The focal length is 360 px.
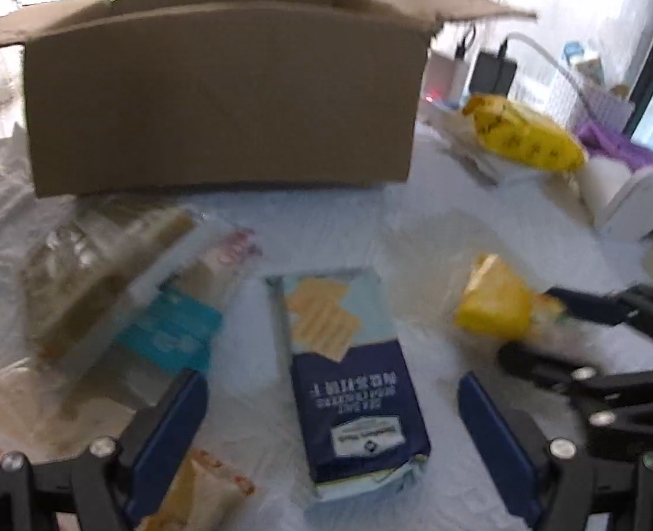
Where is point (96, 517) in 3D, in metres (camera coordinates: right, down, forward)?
(-0.044, 0.047, 0.044)

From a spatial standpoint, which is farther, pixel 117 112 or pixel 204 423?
pixel 117 112

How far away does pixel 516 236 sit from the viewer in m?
0.260

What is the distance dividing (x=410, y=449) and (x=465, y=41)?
1.283 feet

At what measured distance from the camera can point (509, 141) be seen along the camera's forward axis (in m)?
0.279

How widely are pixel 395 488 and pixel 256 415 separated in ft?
0.231

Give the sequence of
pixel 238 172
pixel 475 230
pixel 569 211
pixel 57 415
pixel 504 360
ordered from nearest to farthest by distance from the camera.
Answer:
pixel 57 415
pixel 504 360
pixel 238 172
pixel 475 230
pixel 569 211

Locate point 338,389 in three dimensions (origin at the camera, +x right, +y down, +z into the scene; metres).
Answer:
(0.005, 0.052, 0.145)

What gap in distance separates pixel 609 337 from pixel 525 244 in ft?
0.338

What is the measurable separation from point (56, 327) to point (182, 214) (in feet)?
0.221

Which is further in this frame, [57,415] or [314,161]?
[314,161]

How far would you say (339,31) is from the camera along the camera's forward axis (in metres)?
0.181

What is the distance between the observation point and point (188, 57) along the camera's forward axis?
16.6 cm

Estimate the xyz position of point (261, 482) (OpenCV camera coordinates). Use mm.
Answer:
(-27, 91, 128)

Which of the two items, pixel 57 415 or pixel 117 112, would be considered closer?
pixel 57 415

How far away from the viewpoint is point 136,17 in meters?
0.143

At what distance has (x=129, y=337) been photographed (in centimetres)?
13.3

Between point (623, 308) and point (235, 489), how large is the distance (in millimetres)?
223

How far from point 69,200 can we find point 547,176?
463mm

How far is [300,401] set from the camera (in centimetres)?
14.3

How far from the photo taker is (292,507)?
12.3 cm

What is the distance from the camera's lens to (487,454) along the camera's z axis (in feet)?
0.274

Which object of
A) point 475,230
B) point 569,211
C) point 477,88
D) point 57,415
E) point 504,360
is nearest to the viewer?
point 57,415
